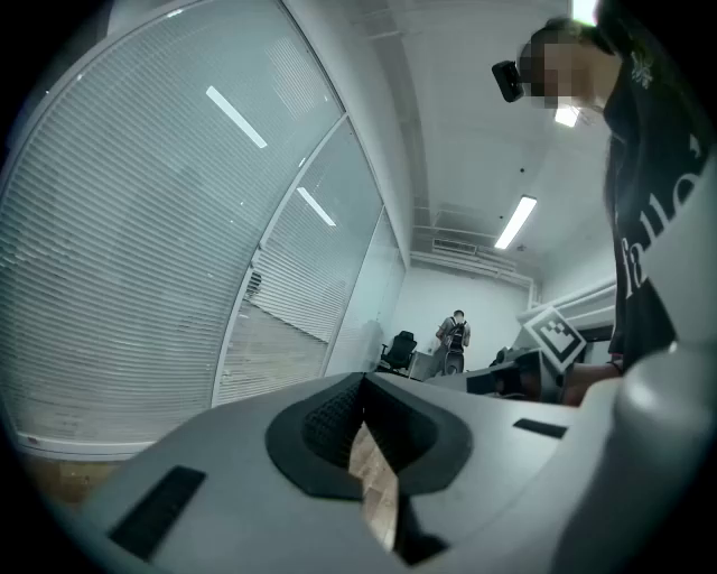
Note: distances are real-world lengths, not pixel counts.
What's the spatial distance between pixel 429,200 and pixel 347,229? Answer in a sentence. The actual distance between pixel 429,200 and pixel 347,229 is close to 2.55 meters.
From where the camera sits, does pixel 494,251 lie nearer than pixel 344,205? No
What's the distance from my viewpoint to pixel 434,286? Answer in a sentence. Pixel 434,286 is at a depth of 4.15 meters.
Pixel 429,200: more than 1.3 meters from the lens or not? Yes
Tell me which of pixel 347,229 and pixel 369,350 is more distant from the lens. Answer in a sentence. Between pixel 347,229 and pixel 369,350, the more distant from the lens is pixel 369,350.
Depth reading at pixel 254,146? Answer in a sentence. Relative to the camera, pixel 254,146 sits at a depth of 0.61 meters.
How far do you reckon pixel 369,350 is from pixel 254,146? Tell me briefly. Straight-line distance, pixel 369,350 to pixel 254,146: 2.99 meters.
